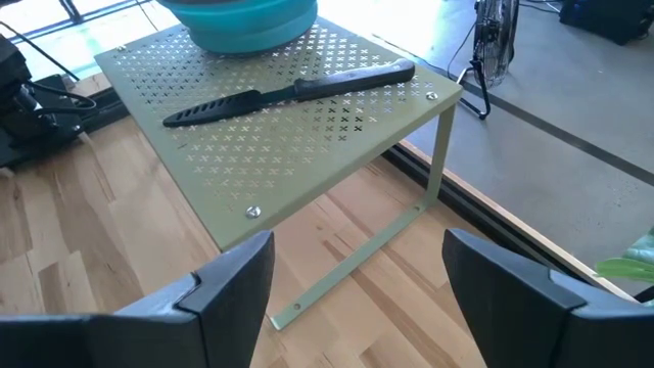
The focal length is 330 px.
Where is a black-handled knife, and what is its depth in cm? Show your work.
Location: (358, 80)
Opposite edges: (165, 119), (414, 67)
Size in the image = √((414 − 165)² + (119 − 67)²) = 254 px
Actual size ≈ 21.4 cm
Distance from the camera = focal length × actual size ÷ size in the image = 330 × 21.4 ÷ 254 = 27.8 cm
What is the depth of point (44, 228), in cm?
40.7
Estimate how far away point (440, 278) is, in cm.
33.0
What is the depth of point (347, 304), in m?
0.32
